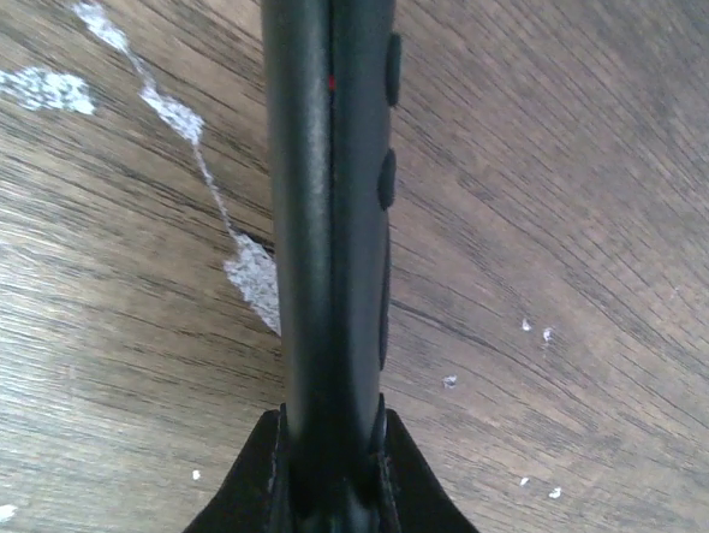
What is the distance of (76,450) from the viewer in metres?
0.10

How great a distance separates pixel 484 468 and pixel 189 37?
136 mm

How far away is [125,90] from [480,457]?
0.427 ft

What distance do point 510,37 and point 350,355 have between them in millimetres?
77

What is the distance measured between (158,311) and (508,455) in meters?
0.11

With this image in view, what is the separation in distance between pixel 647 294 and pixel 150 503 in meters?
0.15

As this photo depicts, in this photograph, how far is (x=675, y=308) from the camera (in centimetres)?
14.8

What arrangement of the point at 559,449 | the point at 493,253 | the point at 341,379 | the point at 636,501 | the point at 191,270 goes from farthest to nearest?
the point at 636,501 > the point at 559,449 > the point at 493,253 > the point at 191,270 > the point at 341,379

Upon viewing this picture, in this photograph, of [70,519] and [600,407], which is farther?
[600,407]

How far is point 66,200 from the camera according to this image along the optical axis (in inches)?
3.17

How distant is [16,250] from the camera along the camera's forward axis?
0.08 meters

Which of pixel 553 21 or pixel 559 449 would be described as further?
pixel 559 449

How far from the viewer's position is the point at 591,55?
108mm

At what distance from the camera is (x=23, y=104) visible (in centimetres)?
7.4

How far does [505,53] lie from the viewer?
0.10m

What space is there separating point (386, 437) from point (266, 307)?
40mm

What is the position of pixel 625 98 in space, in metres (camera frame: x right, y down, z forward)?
(0.066, -0.041, 0.115)

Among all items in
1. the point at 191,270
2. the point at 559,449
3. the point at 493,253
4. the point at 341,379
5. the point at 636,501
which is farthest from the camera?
the point at 636,501

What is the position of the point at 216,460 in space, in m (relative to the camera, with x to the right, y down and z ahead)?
(-0.032, 0.045, 0.108)

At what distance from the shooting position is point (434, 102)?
9.8 cm

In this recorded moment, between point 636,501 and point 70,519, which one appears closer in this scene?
point 70,519

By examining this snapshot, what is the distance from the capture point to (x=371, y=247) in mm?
64

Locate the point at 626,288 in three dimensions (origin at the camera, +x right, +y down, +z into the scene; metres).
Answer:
(0.079, 0.006, 0.137)
